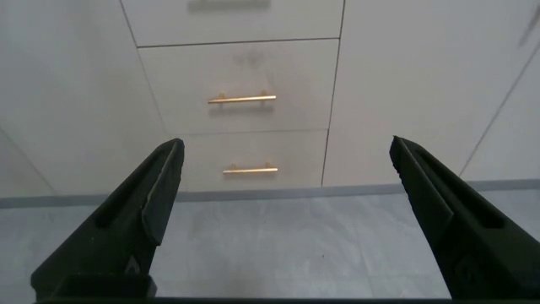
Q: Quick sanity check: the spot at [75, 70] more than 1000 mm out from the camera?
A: No
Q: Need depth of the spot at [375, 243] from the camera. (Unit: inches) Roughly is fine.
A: 32 in
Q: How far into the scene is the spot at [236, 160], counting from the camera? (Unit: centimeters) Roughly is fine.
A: 83 cm
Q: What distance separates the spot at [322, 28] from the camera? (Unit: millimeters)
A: 568 mm
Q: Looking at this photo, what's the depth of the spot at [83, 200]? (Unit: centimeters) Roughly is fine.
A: 96 cm
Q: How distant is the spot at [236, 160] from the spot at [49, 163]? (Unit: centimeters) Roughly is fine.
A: 57 cm
